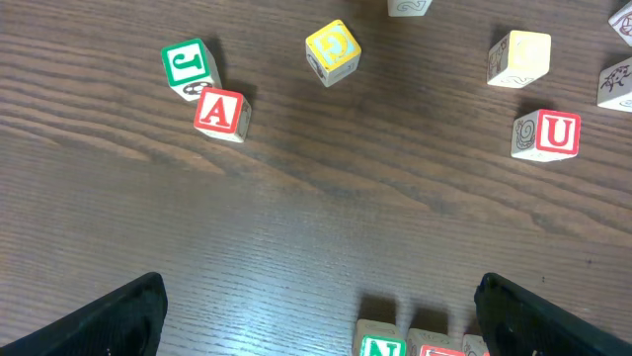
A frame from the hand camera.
Operator: In standard image coordinates, where y grows downward, which of the green-R wooden cube near (188, 57) or the red-bordered cube near (222, 115) has the larger y value?
Robot: The red-bordered cube
Operator: Scanning upward from the bottom edge of the image, which of the green-R wooden cube near (188, 57) or the red-bordered cube near (222, 115) do you hit last?
Robot: The green-R wooden cube
Operator: Would a small move of the gripper to the camera's right take it farther from the red-bordered cube near (222, 115)?
Robot: Yes
